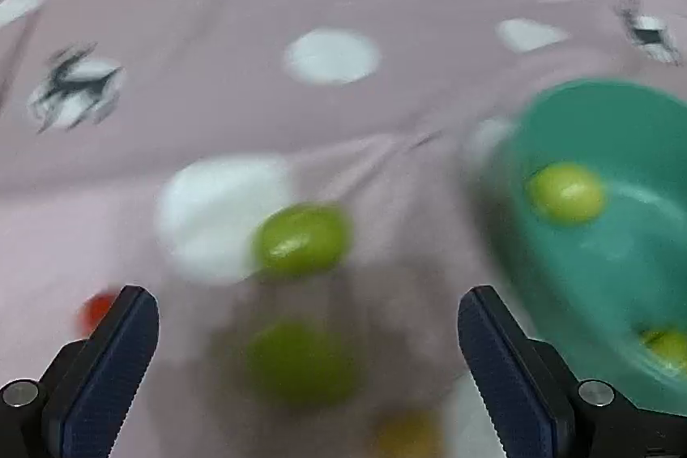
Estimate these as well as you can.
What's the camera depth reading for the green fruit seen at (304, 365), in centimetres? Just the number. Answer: 18.8
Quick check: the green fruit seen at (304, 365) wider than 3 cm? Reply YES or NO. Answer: YES
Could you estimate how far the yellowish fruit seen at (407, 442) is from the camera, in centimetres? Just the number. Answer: 17.5
